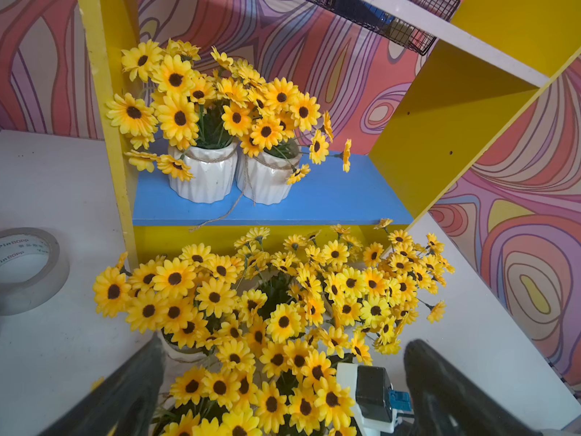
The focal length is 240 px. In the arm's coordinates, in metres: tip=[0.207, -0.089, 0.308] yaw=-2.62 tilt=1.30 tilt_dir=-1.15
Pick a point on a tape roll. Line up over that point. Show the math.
Tape roll: pixel (9, 293)
Going straight down, the gripper lands at: (217, 425)
Gap right in the image ≈ -0.254 m
Gap up in the image ≈ 0.117 m
Image right, in the arm's axes = (cos(yaw), sin(yaw)) = (cos(-2.62), sin(-2.62)) = (-0.867, -0.498)
Image up, in the arm's axes = (-sin(yaw), cos(yaw)) = (0.498, -0.867)
Move = gap right × image right + gap up × image up = -0.254 × (-0.867, -0.498) + 0.117 × (0.498, -0.867) = (0.278, 0.025) m
Goal = tip + move = (0.207, -0.089) + (0.278, 0.025) = (0.485, -0.064) m
Distance to move = √(0.278² + 0.025²) = 0.279 m
Lined up before moving (within 0.02 m)? 0.279 ≥ 0.02, so no
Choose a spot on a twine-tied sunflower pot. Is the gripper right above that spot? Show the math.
Twine-tied sunflower pot: pixel (212, 164)
Going straight down, the gripper lands at: (217, 425)
Gap right in the image ≈ -0.060 m
Gap up in the image ≈ 0.224 m
Image right, in the arm's axes = (cos(yaw), sin(yaw)) = (cos(-2.62), sin(-2.62)) = (-0.867, -0.498)
Image up, in the arm's axes = (-sin(yaw), cos(yaw)) = (0.498, -0.867)
Move = gap right × image right + gap up × image up = -0.060 × (-0.867, -0.498) + 0.224 × (0.498, -0.867) = (0.164, -0.164) m
Goal = tip + move = (0.207, -0.089) + (0.164, -0.164) = (0.371, -0.253) m
Distance to move = √(0.164² + (-0.164)²) = 0.232 m
Lined up (within 0.02 m)? 0.232 ≥ 0.02, so no
